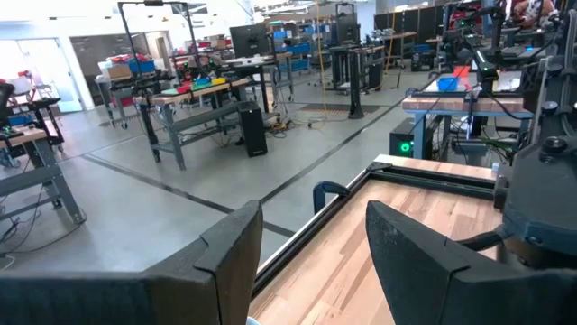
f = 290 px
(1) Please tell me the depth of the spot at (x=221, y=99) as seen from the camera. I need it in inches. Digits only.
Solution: 150.1
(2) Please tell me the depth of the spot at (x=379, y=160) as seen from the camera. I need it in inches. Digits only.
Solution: 36.8
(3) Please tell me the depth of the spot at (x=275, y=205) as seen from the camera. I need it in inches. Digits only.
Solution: 99.4
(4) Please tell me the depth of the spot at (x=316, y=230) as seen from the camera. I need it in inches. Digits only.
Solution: 25.8
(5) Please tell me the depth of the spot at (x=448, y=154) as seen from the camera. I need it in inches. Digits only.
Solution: 94.3
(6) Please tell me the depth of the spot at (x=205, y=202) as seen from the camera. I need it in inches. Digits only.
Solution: 107.6
